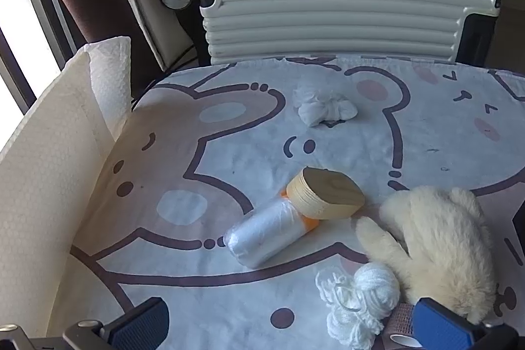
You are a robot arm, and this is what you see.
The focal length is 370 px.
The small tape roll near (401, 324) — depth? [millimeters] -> Depth: 277 mm.
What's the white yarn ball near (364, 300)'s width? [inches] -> Something like 2.4 in.
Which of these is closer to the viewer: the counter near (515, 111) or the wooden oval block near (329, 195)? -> the wooden oval block
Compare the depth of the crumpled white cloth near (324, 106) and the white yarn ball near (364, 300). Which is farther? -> The crumpled white cloth is the farther one.
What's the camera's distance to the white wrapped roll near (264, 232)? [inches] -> Around 13.4 in.
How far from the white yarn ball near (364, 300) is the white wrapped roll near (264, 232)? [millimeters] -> Around 111 mm, point to point.
